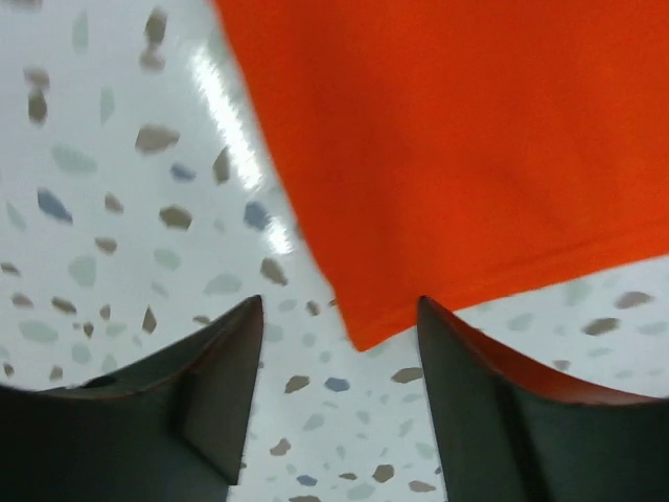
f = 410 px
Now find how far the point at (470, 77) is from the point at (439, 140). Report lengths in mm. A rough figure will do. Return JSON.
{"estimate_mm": 29}
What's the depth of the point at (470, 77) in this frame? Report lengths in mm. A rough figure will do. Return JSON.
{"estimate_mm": 179}
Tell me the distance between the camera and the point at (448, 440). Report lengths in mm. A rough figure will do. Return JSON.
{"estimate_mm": 104}
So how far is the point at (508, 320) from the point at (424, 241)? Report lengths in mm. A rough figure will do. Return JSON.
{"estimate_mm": 77}
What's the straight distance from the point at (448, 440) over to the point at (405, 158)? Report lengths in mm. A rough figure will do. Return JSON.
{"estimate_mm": 131}
